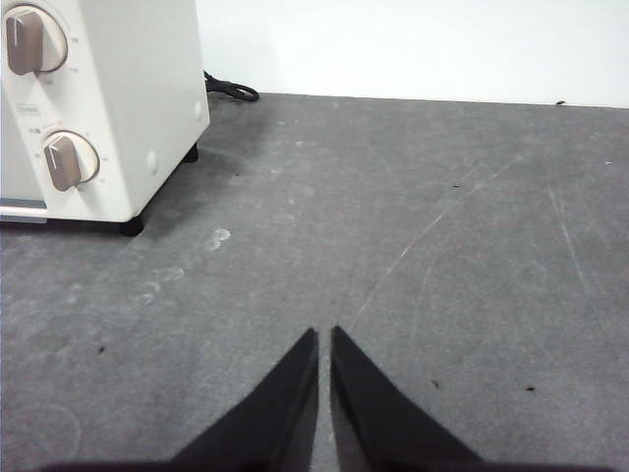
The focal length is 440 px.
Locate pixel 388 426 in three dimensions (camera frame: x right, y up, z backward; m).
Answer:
(0.011, -0.032, -0.074)

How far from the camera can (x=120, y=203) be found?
316mm

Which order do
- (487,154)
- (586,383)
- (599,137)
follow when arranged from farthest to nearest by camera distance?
1. (599,137)
2. (487,154)
3. (586,383)

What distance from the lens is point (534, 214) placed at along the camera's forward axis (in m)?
0.40

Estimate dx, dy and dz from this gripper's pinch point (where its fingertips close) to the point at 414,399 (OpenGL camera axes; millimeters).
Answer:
(48, -59, -114)

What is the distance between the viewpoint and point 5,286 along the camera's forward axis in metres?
0.30

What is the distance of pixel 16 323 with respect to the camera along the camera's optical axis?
277 mm

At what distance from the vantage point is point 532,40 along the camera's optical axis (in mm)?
615

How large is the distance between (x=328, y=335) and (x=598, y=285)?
20.0 centimetres

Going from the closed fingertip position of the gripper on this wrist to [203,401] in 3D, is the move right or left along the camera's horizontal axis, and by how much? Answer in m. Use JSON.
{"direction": "left", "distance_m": 0.063}

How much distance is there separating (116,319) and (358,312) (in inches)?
6.07

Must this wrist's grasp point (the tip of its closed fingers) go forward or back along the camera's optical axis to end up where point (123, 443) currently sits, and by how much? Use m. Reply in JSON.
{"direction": "forward", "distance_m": 0.091}

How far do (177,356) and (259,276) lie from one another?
83 millimetres

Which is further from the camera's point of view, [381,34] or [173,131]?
[381,34]

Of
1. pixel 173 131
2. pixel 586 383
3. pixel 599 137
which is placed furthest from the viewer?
pixel 599 137

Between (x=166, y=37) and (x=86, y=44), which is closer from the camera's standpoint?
(x=86, y=44)

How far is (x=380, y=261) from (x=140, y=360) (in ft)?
0.58

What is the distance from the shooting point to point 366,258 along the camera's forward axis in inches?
13.43

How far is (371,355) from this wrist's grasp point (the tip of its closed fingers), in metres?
0.15

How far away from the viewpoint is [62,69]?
265 millimetres

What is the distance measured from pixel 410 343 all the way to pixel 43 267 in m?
0.26

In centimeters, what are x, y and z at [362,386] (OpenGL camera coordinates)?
(0.8, -3.0, -8.7)

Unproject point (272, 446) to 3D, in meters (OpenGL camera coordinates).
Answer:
(-0.008, -0.033, -0.069)

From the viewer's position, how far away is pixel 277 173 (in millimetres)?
458

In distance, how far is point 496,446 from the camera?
21.7 cm

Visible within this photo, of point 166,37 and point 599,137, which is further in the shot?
point 599,137

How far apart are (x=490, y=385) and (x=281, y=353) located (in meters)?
0.12
